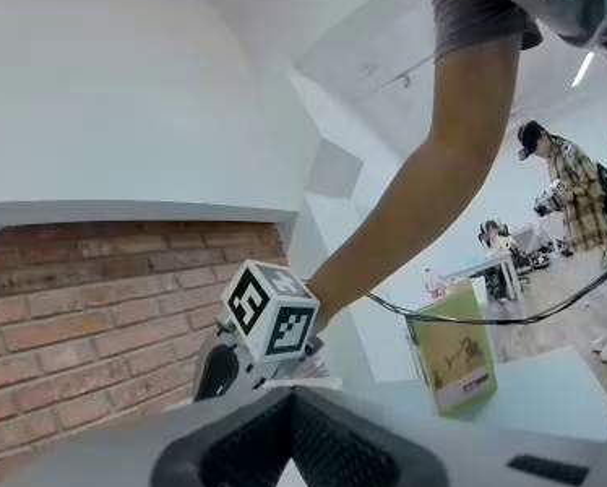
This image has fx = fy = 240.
In camera coordinates, the green box at (461, 354) has a depth of 41.2 cm.
Depth-wise, the point at (228, 231) exceeds the point at (146, 388) by 37.3 cm.
The distance from the camera to the point at (435, 370) is 40.6 cm.
In terms of distance to the camera, between the point at (327, 169) and the point at (249, 155) the larger belongs to the point at (327, 169).
Along the camera's viewing axis, the point at (468, 408) is 38.3 cm out.
